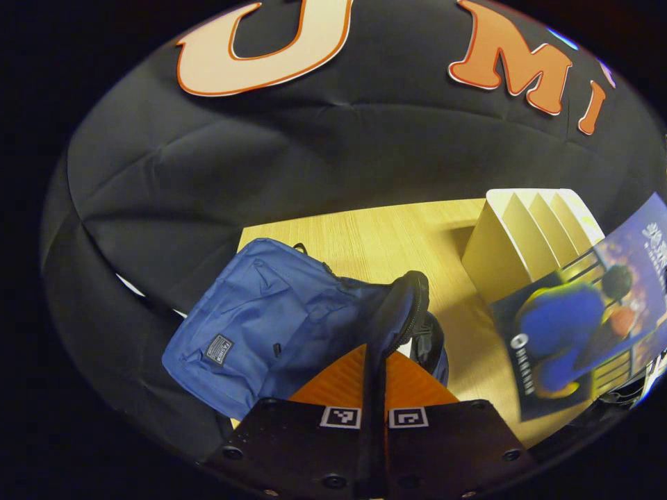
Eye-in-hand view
For this image, is the spot at 403,227 less than 40 inches away from the camera?
Yep.

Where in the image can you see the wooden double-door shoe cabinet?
Not visible.

